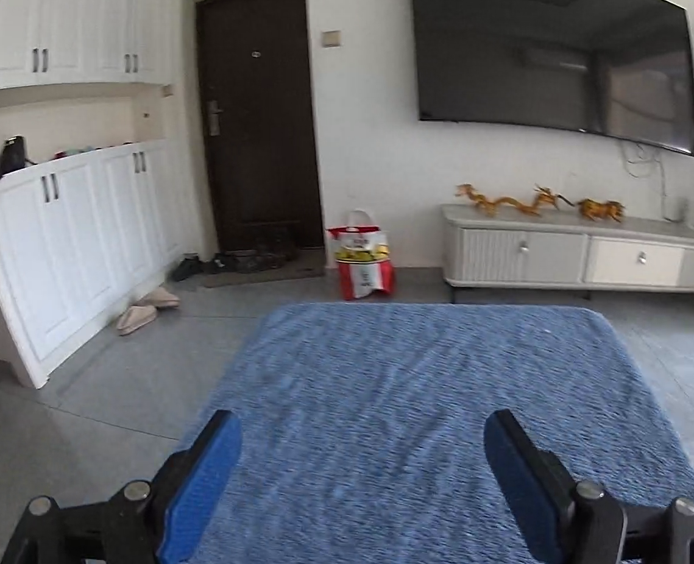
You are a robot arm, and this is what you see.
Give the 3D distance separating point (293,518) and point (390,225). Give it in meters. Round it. 1.6
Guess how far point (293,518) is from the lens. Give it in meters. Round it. 0.3
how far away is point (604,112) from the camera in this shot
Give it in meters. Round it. 1.3
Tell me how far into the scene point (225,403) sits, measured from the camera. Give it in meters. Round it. 0.4
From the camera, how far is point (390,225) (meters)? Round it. 1.8
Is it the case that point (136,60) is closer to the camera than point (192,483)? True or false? False.
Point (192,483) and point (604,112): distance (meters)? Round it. 2.0
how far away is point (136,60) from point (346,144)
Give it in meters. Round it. 1.5
